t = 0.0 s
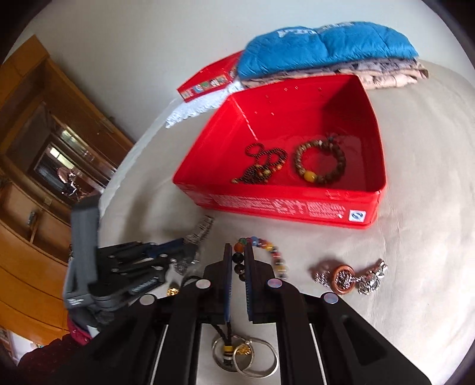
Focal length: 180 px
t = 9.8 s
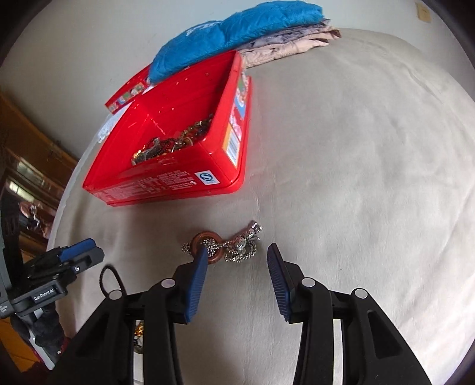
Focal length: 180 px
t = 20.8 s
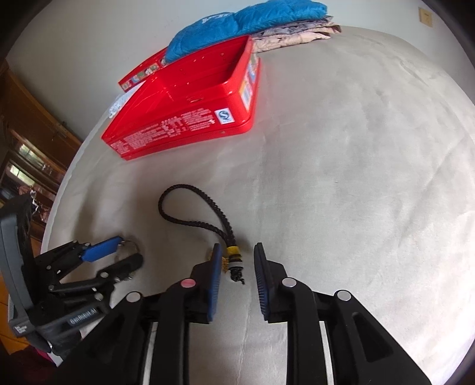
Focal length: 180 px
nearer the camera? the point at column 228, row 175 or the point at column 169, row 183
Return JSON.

{"value": "point at column 228, row 175"}

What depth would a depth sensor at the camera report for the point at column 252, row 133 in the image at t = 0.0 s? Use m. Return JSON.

{"value_m": 0.33}

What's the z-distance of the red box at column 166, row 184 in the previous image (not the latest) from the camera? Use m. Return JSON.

{"value_m": 0.17}

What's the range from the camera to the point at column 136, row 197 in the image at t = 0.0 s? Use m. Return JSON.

{"value_m": 0.42}

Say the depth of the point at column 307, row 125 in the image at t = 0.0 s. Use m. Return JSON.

{"value_m": 0.27}

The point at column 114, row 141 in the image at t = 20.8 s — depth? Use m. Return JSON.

{"value_m": 0.23}

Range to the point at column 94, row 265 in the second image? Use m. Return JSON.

{"value_m": 0.14}

